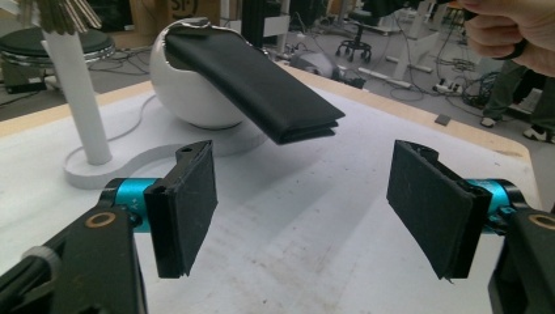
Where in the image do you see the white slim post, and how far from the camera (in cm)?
(79, 98), 22.6 cm

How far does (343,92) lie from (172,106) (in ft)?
1.181

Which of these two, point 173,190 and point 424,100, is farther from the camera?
point 424,100

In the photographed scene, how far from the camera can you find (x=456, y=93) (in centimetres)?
242.1

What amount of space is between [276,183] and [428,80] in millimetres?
2870

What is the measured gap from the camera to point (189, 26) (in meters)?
0.302

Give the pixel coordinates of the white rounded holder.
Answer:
[190,92]

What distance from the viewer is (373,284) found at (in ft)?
0.684

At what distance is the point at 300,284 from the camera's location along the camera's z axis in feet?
0.661

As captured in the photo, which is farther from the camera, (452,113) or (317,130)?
(452,113)

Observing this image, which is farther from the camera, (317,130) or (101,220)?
(317,130)

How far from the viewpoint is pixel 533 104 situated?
2.221 m

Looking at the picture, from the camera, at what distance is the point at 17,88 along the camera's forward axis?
163.5cm

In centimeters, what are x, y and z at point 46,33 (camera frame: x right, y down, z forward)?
(-16.1, -8.6, 19.6)

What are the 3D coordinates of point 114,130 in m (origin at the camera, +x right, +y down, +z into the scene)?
(-0.179, -0.029, 0.309)

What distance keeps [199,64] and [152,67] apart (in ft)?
0.209

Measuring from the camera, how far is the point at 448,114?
2080 mm

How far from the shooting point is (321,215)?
25.9 centimetres

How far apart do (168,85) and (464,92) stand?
274.4 centimetres
